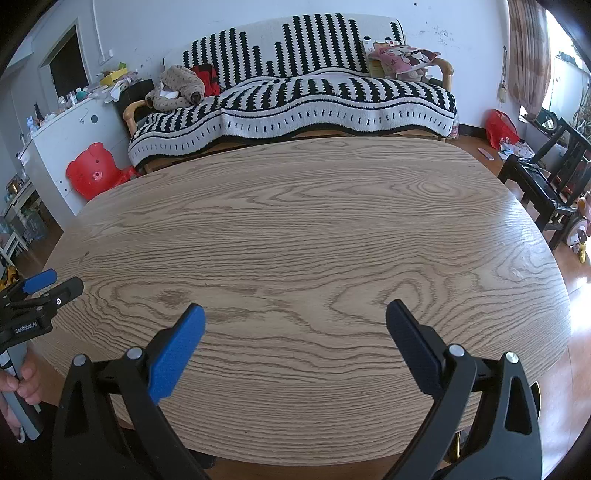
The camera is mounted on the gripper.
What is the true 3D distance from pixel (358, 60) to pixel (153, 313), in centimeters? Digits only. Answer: 150.2
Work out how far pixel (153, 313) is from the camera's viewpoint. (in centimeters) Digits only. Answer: 22.8
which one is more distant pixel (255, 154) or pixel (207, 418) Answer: pixel (255, 154)
